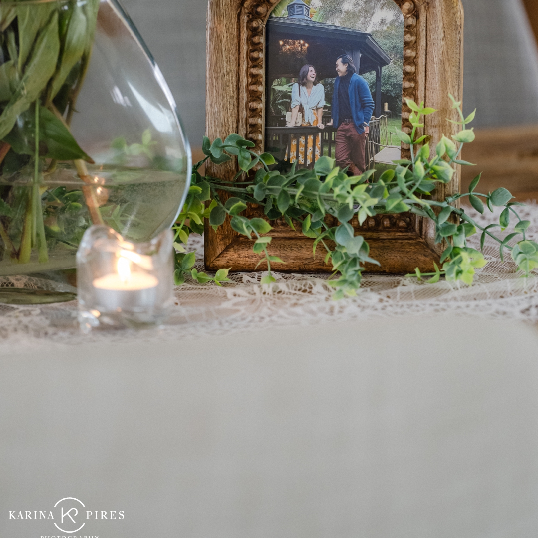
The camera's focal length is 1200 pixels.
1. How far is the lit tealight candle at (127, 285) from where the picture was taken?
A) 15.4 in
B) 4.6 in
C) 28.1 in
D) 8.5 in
C
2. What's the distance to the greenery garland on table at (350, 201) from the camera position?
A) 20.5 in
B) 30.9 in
B
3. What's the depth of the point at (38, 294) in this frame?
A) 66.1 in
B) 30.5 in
B
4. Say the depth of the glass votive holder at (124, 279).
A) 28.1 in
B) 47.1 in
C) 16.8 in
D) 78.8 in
A
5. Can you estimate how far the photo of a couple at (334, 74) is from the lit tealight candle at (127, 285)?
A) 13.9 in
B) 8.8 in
B
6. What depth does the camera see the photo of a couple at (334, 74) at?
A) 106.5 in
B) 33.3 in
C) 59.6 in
B
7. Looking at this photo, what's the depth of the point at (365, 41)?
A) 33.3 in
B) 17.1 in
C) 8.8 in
A
